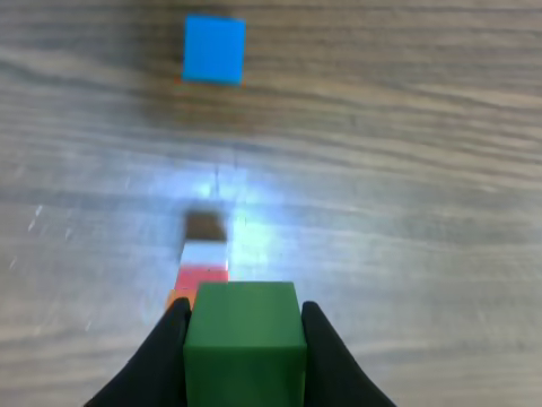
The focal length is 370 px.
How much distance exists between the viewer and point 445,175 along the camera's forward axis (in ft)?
0.732

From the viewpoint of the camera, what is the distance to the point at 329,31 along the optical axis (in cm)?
19.1

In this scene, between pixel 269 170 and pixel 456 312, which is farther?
pixel 456 312

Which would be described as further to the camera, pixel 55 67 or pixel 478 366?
pixel 478 366

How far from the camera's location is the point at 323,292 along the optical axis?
238mm

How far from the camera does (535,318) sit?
0.868 feet

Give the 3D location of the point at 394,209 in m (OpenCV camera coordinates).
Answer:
(0.073, 0.004, 0.226)

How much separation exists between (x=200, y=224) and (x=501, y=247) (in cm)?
19.0

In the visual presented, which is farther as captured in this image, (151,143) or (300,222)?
(300,222)

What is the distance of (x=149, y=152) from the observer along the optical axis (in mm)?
198

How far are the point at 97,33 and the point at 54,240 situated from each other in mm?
117

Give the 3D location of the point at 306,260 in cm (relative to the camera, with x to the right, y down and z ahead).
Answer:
(2.1, 3.5, 22.9)

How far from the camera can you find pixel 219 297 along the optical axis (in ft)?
0.300

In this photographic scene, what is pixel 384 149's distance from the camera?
21.4cm

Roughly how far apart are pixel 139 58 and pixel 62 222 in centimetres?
10.1

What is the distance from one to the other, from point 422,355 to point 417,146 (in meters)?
0.148

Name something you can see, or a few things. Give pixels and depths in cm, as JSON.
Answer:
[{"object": "green cube", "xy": [245, 337], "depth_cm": 8.0}, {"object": "blue cube", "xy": [213, 50], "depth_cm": 16.3}]

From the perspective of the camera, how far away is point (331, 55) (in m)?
0.195
